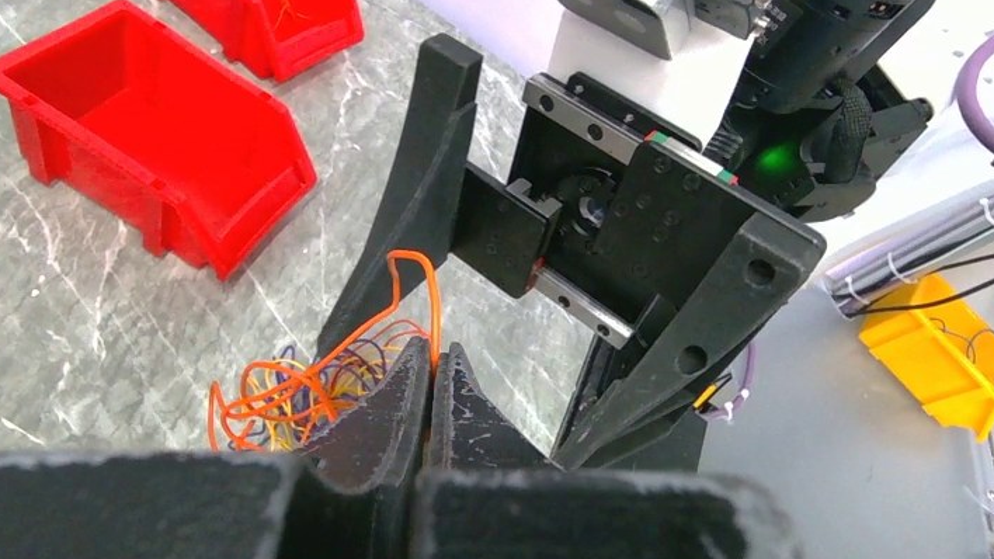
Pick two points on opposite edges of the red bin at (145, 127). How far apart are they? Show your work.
Real size ≈ 12.8 cm
Edges: (97, 202), (197, 49)
Size in pixels = √((197 − 97)² + (202 − 49)²) = 183 px
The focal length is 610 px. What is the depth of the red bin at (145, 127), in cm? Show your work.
Distance = focal length × real size / size in pixels = 610 × 12.8 / 183 = 42.7 cm
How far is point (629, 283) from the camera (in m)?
0.219
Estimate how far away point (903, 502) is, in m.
0.634
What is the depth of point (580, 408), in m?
0.516
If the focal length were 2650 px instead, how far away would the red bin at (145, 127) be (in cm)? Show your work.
Distance = focal length × real size / size in pixels = 2650 × 12.8 / 183 = 185.4 cm
